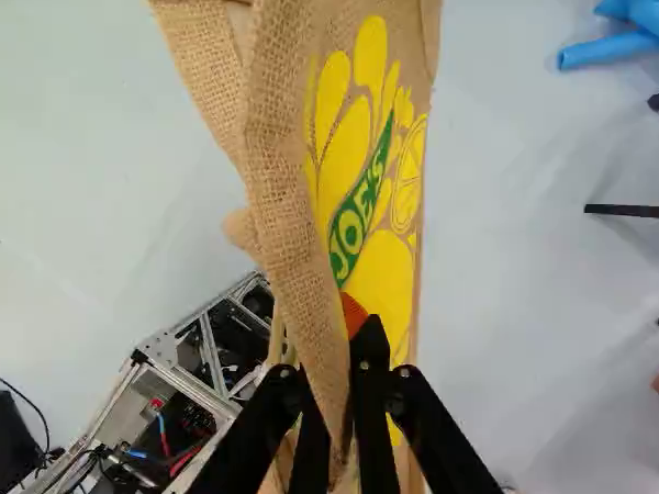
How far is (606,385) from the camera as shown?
88.6cm

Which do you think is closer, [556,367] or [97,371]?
[556,367]

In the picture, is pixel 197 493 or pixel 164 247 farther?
pixel 164 247

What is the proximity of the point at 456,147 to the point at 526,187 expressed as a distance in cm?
25.9

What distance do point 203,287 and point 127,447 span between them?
54.8 cm

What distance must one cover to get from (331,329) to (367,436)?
41mm

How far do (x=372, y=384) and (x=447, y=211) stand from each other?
84.8cm

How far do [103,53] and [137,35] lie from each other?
0.14 meters

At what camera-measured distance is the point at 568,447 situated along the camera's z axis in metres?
0.94

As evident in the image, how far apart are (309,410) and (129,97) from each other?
1.20m

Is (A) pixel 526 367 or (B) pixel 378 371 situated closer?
(B) pixel 378 371

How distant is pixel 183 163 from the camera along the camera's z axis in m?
0.95

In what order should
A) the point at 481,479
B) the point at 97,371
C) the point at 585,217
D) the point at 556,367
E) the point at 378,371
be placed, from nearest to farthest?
1. the point at 481,479
2. the point at 378,371
3. the point at 585,217
4. the point at 556,367
5. the point at 97,371

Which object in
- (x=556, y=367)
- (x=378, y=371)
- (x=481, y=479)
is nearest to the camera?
(x=481, y=479)

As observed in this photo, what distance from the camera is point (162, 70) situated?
2.950 feet

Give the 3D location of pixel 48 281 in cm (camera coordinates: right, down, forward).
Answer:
(-114.2, 14.3, 109.0)

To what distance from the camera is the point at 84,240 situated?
1.04 m

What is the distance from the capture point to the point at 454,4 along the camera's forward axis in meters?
0.76

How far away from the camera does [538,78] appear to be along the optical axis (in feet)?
2.49

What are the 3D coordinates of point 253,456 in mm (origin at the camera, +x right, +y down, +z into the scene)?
(-28, 77, 92)

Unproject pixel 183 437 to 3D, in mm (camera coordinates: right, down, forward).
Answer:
(-313, 411, 549)

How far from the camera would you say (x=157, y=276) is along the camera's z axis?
40.38 inches

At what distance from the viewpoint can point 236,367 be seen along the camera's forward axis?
596mm
